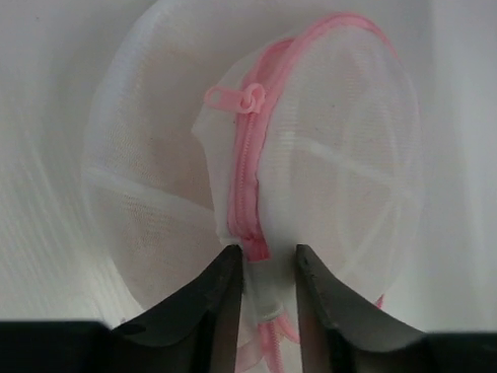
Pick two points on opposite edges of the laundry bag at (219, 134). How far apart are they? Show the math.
Real size ≈ 18.0 cm
Edge pixels: (116, 55), (397, 272)
Apparent size = √((397 − 116)² + (272 − 55)²) = 355 px
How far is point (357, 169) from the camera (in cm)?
16.9
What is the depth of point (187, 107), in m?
0.212
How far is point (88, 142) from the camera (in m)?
0.199
